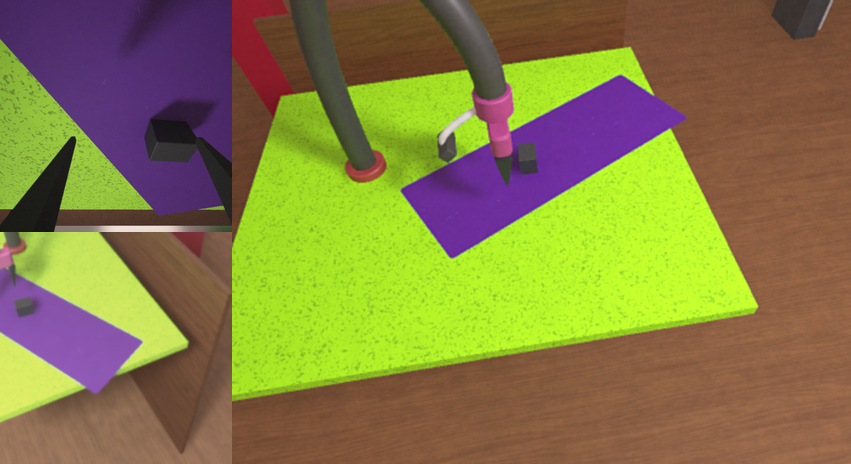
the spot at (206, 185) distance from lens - 0.323 m
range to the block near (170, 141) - 0.162 m
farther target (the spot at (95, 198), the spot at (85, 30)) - The spot at (95, 198)
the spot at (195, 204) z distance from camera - 0.395 m
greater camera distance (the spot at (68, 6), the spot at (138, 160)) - The spot at (138, 160)
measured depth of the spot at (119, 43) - 0.134 m
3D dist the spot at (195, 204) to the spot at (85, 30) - 0.505 m
